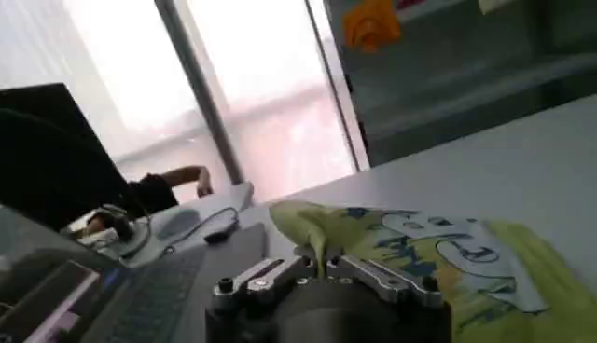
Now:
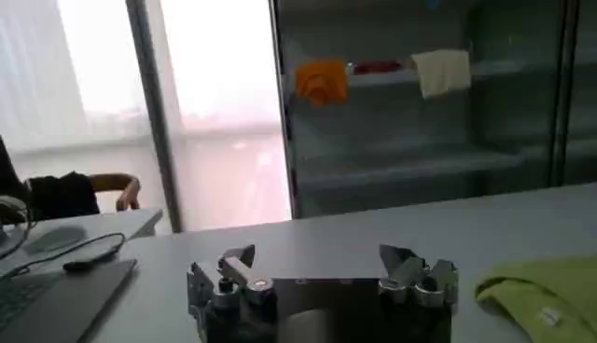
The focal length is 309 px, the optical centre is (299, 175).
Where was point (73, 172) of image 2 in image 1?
[148, 175]
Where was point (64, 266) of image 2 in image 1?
[205, 238]
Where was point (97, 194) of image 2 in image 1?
[173, 189]
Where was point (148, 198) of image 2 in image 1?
[217, 185]
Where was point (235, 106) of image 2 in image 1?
[278, 77]
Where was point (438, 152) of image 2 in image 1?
[505, 71]
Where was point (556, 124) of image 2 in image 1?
out of view
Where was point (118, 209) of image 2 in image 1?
[200, 195]
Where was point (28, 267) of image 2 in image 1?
[172, 247]
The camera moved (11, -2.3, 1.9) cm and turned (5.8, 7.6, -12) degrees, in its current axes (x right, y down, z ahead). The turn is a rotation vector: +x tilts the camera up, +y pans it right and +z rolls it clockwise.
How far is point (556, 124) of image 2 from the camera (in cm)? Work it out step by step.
Match in image 1: out of view, so can't triangulate
Depth ≈ 109.0 cm
